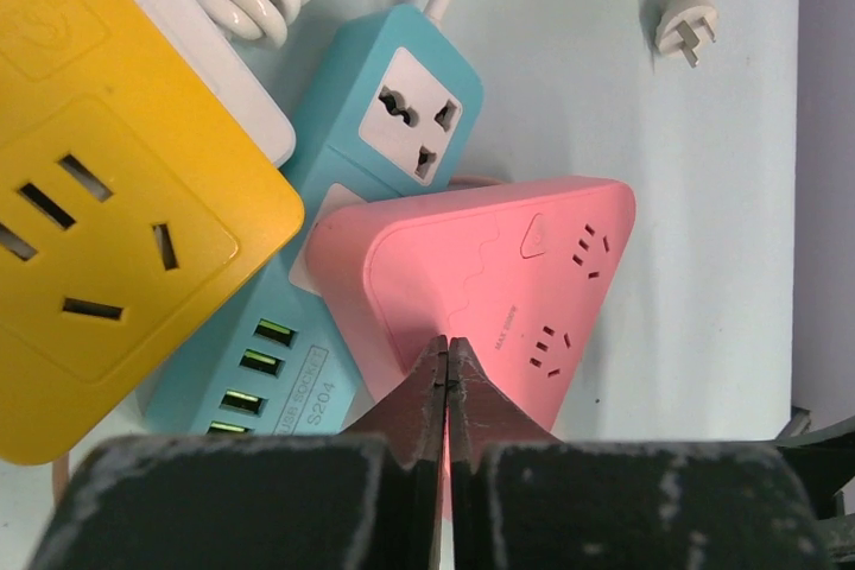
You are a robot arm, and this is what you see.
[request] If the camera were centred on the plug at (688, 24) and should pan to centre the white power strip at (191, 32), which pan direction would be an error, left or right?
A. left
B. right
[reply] B
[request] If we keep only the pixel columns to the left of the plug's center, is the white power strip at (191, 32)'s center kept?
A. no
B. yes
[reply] B
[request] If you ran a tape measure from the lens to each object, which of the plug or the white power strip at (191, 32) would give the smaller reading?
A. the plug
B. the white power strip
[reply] B
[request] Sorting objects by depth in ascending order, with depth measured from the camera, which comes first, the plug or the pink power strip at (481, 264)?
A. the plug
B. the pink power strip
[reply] B
